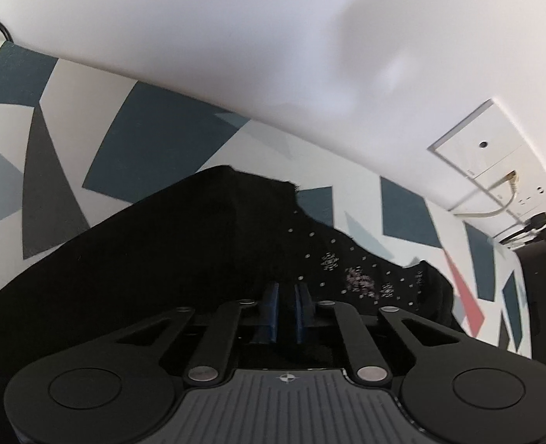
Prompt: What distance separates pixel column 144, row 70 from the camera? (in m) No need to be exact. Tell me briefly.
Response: It's 0.22 metres away.

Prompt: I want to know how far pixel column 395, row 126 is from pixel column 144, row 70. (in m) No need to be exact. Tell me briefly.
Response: approx 0.24 metres

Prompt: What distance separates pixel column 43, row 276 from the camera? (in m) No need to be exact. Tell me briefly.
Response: The camera is 0.13 metres from pixel column 43, row 276.

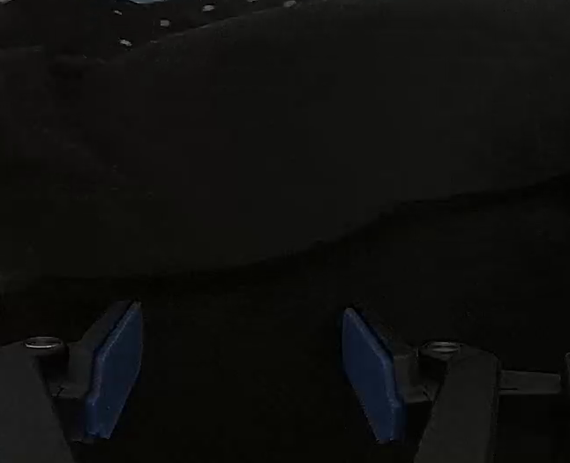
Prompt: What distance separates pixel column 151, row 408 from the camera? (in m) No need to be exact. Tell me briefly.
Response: It's 0.16 metres away.

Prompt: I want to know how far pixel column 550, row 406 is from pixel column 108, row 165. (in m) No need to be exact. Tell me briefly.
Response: approx 0.14 metres

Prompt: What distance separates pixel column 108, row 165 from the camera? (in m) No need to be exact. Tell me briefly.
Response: The camera is 0.19 metres from pixel column 108, row 165.

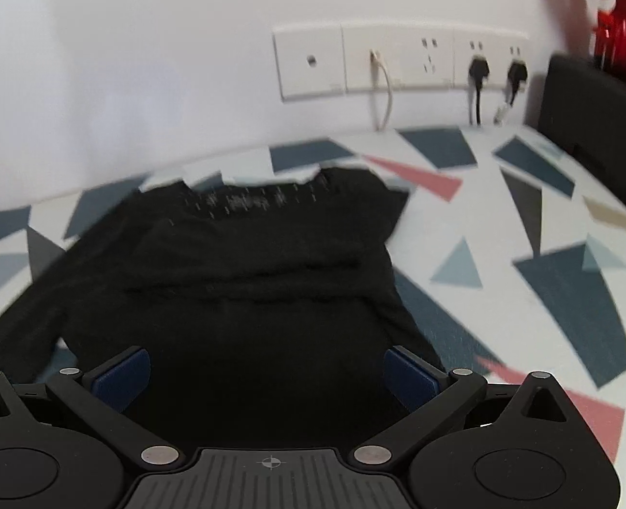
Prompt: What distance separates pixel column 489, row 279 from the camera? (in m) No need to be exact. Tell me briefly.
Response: It's 0.28 metres away.

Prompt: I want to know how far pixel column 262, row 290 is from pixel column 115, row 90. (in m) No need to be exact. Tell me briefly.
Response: approx 0.33 metres

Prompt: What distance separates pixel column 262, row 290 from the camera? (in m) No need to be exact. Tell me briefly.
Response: The camera is 0.26 metres from pixel column 262, row 290.

